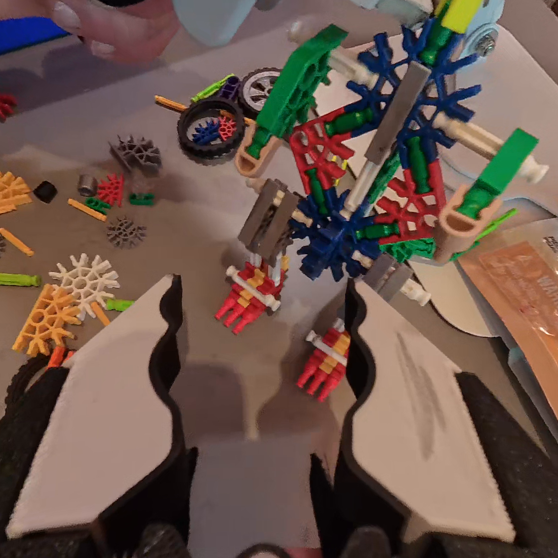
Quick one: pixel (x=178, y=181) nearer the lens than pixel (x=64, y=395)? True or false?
false
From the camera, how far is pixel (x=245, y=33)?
Somewhere near 31.7 centimeters.
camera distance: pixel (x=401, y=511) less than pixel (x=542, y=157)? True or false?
true
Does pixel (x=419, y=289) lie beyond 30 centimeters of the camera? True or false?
false
